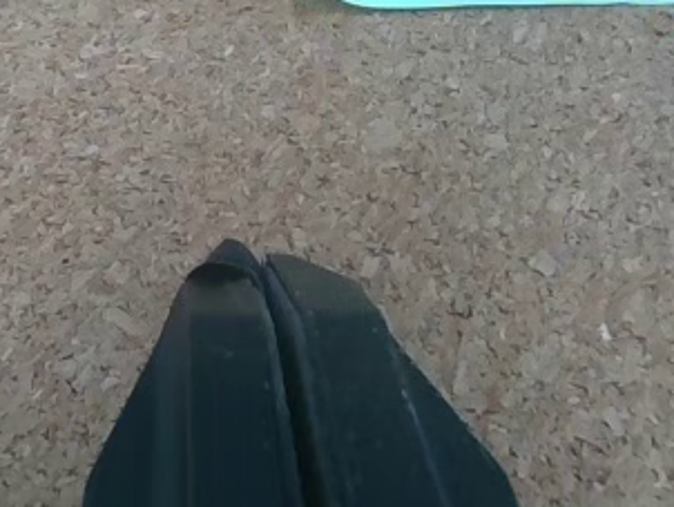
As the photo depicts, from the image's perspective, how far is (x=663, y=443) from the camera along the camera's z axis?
0.343 feet

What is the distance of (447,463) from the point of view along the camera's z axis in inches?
2.76

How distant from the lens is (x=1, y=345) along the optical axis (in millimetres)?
98

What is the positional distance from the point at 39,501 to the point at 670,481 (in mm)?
67

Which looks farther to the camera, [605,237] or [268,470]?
[605,237]

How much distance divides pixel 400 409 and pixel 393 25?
8.6 centimetres

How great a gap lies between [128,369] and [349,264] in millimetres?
31

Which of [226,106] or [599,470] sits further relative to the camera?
[226,106]

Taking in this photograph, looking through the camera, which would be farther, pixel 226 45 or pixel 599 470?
pixel 226 45

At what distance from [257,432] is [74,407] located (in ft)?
0.12

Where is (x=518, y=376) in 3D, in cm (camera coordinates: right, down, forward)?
(2.0, 1.4, 10.7)

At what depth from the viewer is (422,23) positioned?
14.5cm

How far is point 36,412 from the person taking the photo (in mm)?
93

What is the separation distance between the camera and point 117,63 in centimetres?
12.9

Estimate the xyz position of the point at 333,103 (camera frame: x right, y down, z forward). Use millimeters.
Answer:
(-1, -22, 131)

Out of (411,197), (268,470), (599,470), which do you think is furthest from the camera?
(411,197)

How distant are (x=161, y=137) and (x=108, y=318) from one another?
3.1 centimetres

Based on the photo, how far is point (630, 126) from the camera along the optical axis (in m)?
0.14

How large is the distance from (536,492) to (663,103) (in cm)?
7.0

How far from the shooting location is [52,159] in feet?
0.38

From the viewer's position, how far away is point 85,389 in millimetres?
96

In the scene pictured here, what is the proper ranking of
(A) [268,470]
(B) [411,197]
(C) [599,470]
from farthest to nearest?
(B) [411,197]
(C) [599,470]
(A) [268,470]

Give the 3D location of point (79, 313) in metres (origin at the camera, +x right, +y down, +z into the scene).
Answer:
(-0.030, 0.007, 0.102)
